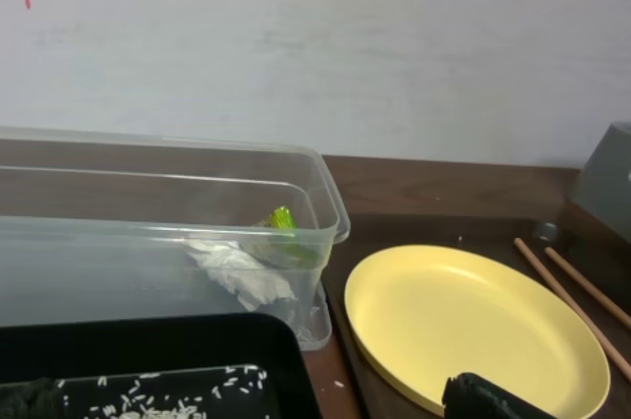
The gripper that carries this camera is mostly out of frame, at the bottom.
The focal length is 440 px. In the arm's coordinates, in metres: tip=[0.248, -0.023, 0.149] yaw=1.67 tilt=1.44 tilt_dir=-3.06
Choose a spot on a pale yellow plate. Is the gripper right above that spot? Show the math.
Pale yellow plate: at (452, 316)
Spot straight below the gripper: below the picture
Offset right in the picture ≈ 0.178 m
Offset up in the picture ≈ 0.199 m
Picture right, in the arm's axes = (cos(yaw), sin(yaw)) = (cos(1.67), sin(1.67)) = (-0.099, 0.995)
Picture up, in the arm's axes = (-sin(yaw), cos(yaw)) = (-0.995, -0.099)
Move = offset right × picture right + offset up × picture up = 0.178 × (-0.099, 0.995) + 0.199 × (-0.995, -0.099) = (-0.216, 0.157) m
New position = tip + move = (0.248, -0.023) + (-0.216, 0.157) = (0.032, 0.134) m
Distance to move = √((-0.216)² + 0.157²) = 0.267 m
Lined up (within 0.02 m)? 0.267 ≥ 0.02, so no
